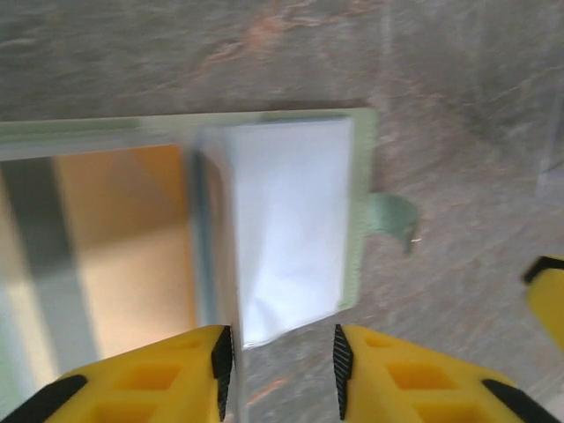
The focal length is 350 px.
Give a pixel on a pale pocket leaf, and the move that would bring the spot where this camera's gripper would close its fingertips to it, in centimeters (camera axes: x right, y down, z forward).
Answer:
[285,225], offset (0.2, -2.9, 5.1)

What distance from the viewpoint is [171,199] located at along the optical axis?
0.389 feet

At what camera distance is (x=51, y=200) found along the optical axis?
0.341 ft

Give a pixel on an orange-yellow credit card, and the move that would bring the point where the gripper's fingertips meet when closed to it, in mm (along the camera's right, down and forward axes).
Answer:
[123, 251], offset (-52, -22, 21)

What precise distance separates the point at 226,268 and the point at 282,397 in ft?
0.34

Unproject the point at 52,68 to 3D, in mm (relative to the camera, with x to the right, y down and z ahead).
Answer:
(-62, -40, 94)

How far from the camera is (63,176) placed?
0.335 ft

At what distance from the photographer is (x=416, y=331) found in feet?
0.82

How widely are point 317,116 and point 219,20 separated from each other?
0.05 metres

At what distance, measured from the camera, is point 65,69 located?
96 mm

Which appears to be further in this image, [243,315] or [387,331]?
[387,331]

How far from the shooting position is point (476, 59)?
0.19 m

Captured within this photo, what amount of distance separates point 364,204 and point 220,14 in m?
0.11

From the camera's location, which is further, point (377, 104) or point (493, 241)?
point (493, 241)

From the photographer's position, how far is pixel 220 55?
0.12m

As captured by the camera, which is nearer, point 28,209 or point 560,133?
point 28,209

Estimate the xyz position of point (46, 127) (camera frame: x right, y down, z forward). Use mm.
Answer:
(-65, -24, 97)

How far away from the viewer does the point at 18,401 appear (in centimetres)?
11.7

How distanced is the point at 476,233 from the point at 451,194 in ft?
0.18
